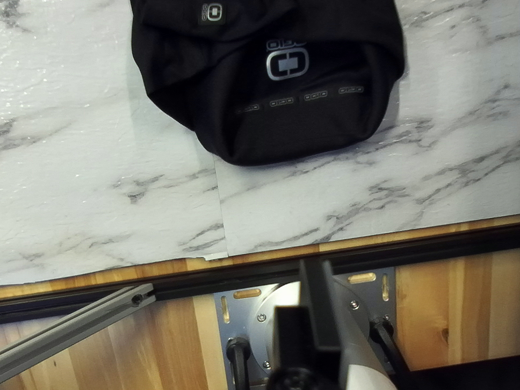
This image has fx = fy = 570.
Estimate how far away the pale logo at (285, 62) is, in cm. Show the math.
Actual span ~ 3.7 cm
Opposite edges: (266, 68), (308, 57)
Span in pixels = sqrt((308 - 266)**2 + (68 - 57)**2) = 43 px
Distance from the camera = focal length * actual span / span in pixels = 570 * 3.7 / 43 = 49.0 cm
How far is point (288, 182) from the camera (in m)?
0.535
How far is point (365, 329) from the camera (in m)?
0.598
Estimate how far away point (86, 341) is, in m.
0.589
